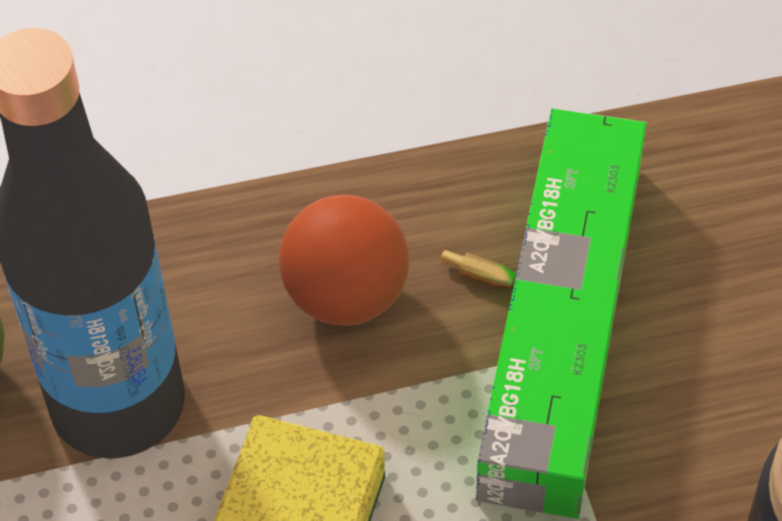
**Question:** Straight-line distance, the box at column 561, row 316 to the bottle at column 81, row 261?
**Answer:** The box at column 561, row 316 and the bottle at column 81, row 261 are 9 inches apart.

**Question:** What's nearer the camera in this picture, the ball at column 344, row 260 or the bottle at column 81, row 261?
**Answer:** Measured from the camera, the closer of the ball at column 344, row 260 and the bottle at column 81, row 261 is the bottle.

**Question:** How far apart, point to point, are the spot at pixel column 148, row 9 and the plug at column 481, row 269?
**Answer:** Straight-line distance, the spot at pixel column 148, row 9 to the plug at column 481, row 269: 49 inches.

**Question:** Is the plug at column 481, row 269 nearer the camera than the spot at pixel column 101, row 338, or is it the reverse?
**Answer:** In this photo, of the plug at column 481, row 269 and the spot at pixel column 101, row 338, the one closer to the camera is the spot at pixel column 101, row 338.

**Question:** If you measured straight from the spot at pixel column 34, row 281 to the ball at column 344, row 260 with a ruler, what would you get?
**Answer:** Taking depth into account, the spot at pixel column 34, row 281 and the ball at column 344, row 260 are 6 inches apart.

